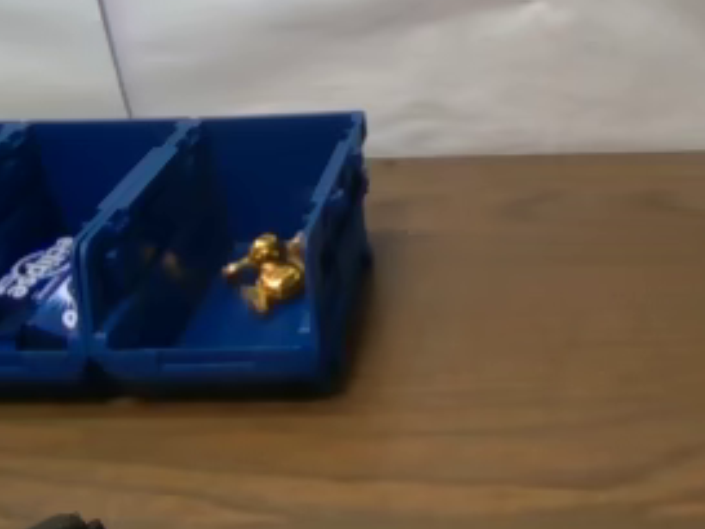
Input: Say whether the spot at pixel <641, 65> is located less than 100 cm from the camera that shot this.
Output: yes
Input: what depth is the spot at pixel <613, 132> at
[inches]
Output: approximately 23.3 in
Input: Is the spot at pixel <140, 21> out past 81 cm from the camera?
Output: no
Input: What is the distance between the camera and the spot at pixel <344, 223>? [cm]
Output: approximately 42.1 cm
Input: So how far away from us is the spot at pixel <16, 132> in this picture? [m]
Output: approximately 0.507 m
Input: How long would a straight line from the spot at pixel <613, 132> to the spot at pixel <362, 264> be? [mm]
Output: approximately 234 mm
